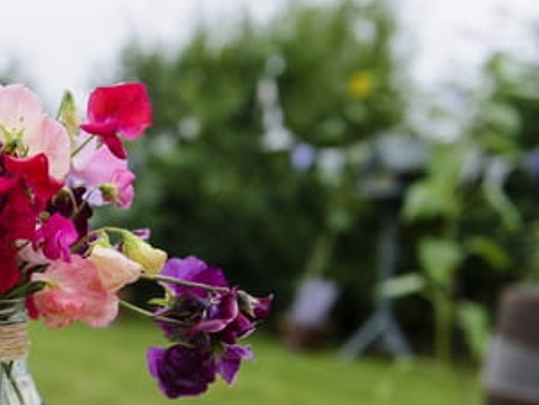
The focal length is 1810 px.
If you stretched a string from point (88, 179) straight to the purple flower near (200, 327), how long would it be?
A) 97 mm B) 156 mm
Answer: A
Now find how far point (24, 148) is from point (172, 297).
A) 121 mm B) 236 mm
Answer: A
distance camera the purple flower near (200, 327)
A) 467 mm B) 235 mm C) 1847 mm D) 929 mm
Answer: D
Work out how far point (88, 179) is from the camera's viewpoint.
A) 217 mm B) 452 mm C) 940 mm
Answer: C
